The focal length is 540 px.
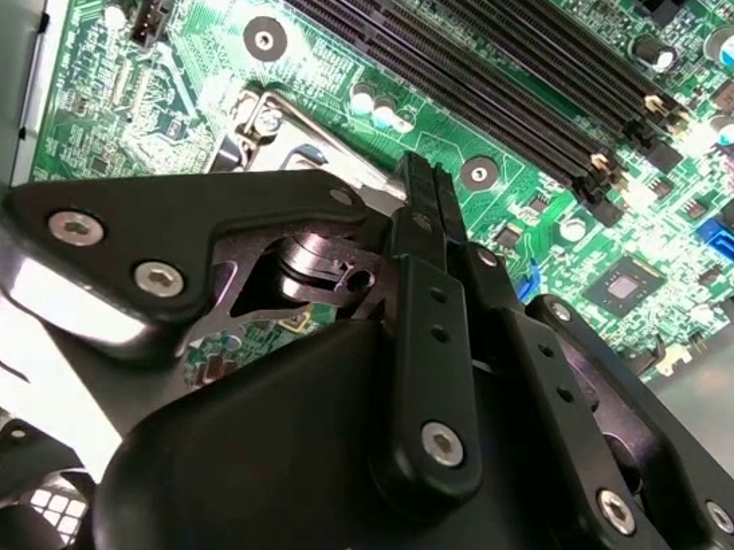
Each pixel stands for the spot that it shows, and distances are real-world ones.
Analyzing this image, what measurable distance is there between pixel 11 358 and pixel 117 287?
24 millimetres

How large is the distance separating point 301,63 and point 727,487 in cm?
14.4

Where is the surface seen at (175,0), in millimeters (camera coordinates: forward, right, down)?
(145, -52, -74)

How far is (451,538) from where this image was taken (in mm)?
65

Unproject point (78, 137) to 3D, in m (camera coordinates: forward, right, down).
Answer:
(0.169, -0.091, -0.044)

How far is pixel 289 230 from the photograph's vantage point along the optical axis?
0.106 m

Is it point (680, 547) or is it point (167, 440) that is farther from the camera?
point (680, 547)

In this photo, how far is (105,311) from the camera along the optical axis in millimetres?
69

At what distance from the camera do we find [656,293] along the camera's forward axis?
194mm

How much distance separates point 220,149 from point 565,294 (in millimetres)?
131

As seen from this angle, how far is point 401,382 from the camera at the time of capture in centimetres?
7.5

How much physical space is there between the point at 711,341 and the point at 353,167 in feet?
0.517

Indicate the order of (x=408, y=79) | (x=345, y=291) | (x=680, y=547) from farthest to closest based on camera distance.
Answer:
1. (x=408, y=79)
2. (x=345, y=291)
3. (x=680, y=547)

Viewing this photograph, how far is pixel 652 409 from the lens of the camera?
4.32 inches

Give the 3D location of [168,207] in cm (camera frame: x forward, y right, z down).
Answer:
(8.8, -3.3, -1.1)

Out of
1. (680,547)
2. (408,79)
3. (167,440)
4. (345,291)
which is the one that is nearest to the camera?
(167,440)

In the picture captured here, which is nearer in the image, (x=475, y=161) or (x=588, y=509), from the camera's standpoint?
(x=588, y=509)

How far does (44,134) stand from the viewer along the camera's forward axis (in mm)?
169

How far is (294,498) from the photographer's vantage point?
2.38 inches

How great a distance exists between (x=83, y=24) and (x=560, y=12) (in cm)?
12.9

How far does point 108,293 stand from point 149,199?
0.024m

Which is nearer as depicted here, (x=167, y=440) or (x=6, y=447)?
(x=167, y=440)

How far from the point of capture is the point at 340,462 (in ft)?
0.222
